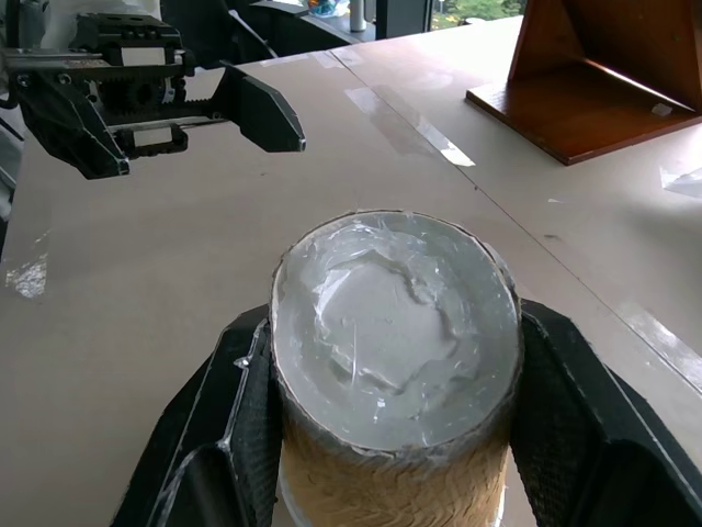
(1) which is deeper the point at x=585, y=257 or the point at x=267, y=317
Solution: The point at x=585, y=257, it's more distant.
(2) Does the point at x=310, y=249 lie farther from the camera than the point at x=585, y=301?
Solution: no
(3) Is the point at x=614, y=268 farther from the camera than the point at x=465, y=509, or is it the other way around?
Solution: That would be the point at x=614, y=268.
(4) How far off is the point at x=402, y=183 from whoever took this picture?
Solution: I'd estimate 38.3 centimetres.
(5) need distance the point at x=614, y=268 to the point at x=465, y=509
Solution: Roughly 27.9 centimetres in a straight line.
